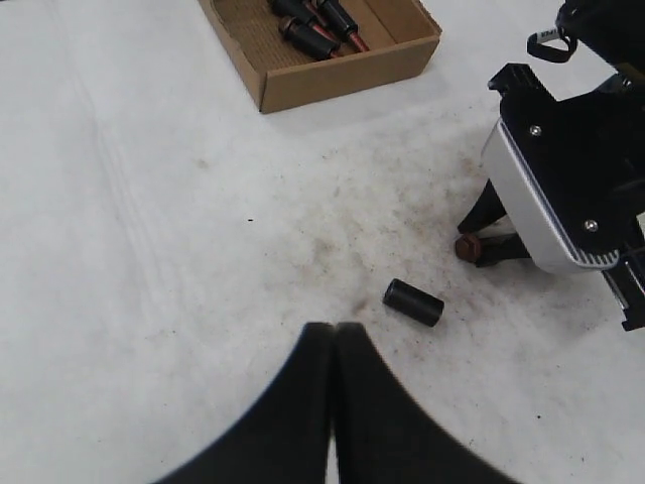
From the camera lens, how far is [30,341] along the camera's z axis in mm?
263

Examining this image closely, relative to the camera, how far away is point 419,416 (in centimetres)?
7.8

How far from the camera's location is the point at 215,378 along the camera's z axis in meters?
0.271

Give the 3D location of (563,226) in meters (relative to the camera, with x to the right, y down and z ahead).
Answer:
(0.101, 0.003, 0.210)

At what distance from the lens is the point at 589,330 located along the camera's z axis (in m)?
0.331

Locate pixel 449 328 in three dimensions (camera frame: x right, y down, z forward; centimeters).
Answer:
(7.9, 6.8, 31.3)

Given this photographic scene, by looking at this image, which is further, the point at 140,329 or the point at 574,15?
the point at 140,329

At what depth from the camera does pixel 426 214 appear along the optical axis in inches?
14.00

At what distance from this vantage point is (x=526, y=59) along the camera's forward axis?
0.470 meters

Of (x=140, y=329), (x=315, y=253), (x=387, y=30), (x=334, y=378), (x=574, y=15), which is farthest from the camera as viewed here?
(x=387, y=30)

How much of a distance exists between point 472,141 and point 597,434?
22.1 cm

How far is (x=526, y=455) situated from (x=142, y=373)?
0.216 m

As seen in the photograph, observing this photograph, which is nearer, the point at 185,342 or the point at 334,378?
the point at 334,378

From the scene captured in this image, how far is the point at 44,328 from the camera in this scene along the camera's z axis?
0.268 metres

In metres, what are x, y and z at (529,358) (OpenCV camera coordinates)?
(0.128, 0.086, 0.313)

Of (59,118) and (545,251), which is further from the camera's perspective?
(59,118)

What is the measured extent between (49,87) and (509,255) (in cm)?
33.0

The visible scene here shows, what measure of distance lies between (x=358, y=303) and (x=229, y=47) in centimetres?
21.7

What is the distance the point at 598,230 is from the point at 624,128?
51mm

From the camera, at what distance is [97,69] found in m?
0.367

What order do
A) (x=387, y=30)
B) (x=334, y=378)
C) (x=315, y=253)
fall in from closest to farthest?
(x=334, y=378)
(x=315, y=253)
(x=387, y=30)

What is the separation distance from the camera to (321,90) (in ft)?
1.250

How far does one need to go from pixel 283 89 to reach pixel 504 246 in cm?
18.6
